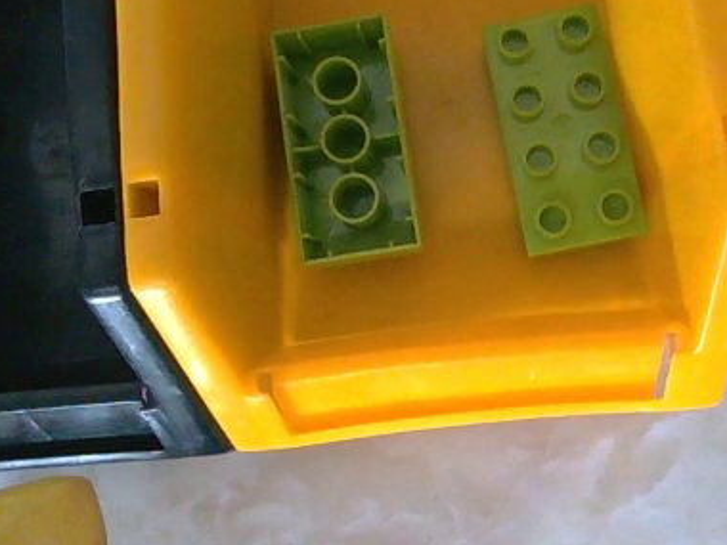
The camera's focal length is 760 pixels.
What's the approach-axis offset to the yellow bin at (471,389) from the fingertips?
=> 7.5 cm in the pointing direction.
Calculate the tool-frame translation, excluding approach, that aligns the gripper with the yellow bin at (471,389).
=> It's 0.4 cm to the right and 3.8 cm down.
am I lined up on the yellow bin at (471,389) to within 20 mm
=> no
